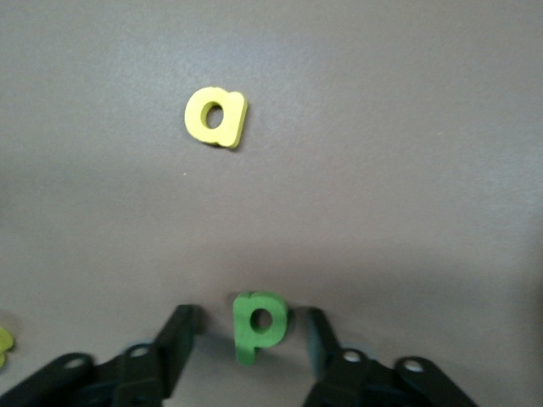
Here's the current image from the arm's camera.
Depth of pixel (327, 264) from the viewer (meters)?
0.151
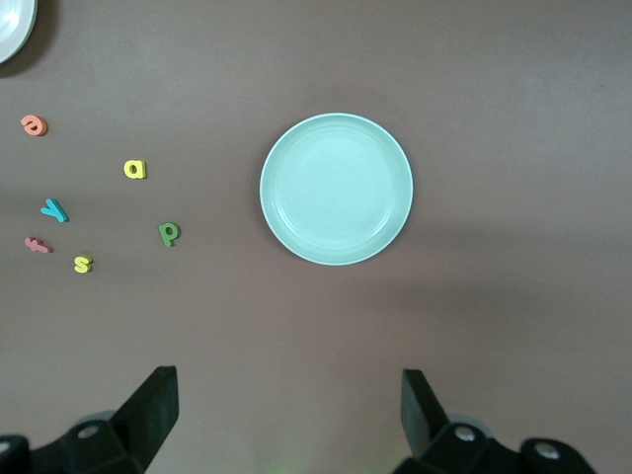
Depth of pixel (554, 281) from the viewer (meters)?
0.554
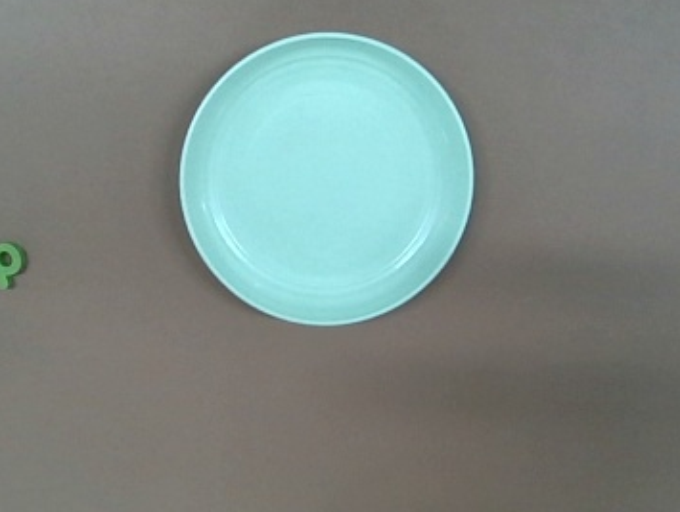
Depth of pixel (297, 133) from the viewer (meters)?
0.514
